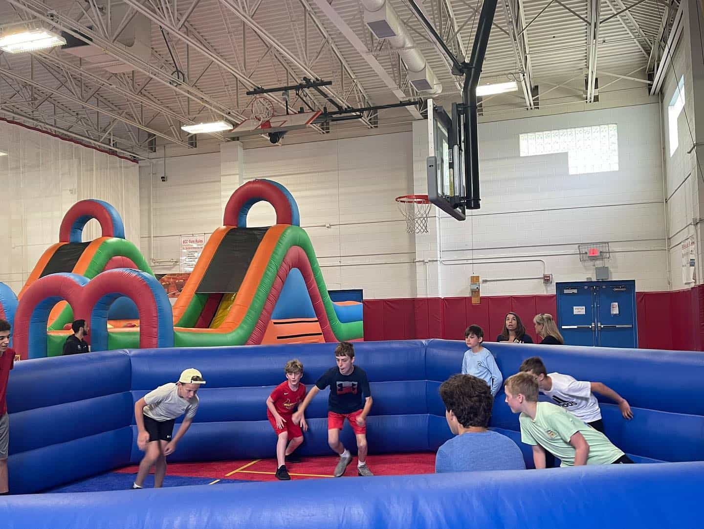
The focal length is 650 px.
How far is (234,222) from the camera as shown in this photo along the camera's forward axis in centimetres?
1054

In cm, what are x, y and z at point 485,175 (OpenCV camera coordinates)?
(323, -215, 1577)

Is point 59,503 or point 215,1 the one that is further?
point 215,1

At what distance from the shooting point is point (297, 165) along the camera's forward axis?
17.6 m

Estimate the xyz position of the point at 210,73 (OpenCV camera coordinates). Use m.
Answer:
(-3.19, -4.32, 14.78)

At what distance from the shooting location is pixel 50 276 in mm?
8125

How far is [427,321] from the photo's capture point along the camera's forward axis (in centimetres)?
1580

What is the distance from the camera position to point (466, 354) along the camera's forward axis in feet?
17.9

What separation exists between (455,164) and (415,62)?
5066mm

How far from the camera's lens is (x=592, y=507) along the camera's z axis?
1.81 metres

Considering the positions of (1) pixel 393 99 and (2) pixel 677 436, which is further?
(1) pixel 393 99

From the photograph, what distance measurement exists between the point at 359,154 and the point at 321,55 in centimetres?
364

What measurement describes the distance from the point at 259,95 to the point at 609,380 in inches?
475

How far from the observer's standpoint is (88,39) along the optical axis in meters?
11.0

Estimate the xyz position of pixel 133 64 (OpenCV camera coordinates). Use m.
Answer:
(-4.01, -3.67, 11.99)

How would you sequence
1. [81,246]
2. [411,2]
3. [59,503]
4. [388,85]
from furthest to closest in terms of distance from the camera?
1. [388,85]
2. [81,246]
3. [411,2]
4. [59,503]

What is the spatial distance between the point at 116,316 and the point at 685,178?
33.6 feet

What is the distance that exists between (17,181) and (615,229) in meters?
13.5

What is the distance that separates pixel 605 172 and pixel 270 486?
1442 cm

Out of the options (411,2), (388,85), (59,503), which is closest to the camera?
(59,503)

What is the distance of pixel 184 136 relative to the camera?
18.4m

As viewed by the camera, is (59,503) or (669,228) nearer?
(59,503)

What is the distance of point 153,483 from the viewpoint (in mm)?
5211
